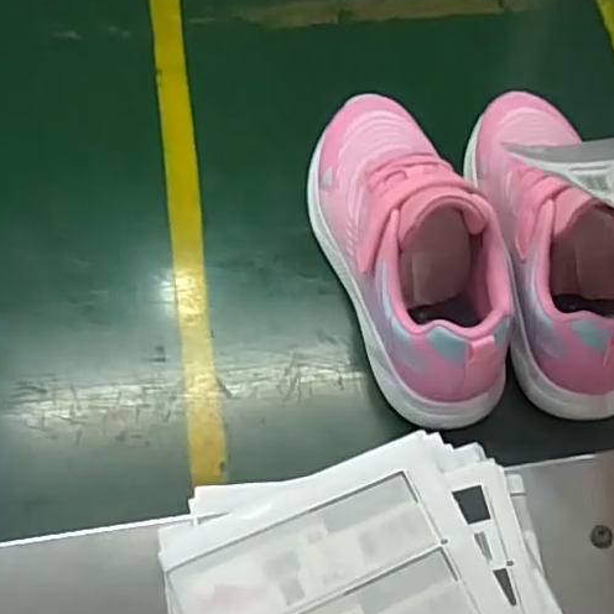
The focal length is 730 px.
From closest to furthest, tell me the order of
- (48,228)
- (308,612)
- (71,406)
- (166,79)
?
(308,612), (71,406), (48,228), (166,79)

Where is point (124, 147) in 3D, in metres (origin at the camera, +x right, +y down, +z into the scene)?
(-0.124, -0.109, 0.533)

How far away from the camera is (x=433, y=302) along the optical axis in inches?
17.06

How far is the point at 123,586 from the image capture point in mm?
375

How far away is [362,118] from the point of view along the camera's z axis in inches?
19.20

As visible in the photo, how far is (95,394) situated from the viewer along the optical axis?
0.448 metres

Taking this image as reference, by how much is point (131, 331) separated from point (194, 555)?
171mm

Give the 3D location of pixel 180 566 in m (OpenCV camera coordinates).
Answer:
(-0.059, 0.121, 0.339)

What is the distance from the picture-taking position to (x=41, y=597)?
1.243ft

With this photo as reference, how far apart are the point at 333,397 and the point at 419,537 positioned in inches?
4.41

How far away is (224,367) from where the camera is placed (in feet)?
1.486

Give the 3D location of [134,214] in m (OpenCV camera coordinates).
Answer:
(-0.113, -0.060, 0.506)

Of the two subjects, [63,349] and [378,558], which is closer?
[378,558]

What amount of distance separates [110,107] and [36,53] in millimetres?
71

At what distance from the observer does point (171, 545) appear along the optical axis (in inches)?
13.72

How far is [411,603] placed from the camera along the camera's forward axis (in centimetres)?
33.7

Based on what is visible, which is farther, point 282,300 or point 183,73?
point 183,73

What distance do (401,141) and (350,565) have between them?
0.863 feet

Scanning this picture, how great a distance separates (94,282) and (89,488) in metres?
0.133

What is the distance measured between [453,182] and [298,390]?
15.2 cm

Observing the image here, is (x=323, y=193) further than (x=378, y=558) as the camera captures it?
Yes

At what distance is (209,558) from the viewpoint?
0.342m

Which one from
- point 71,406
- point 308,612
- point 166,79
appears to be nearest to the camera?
point 308,612
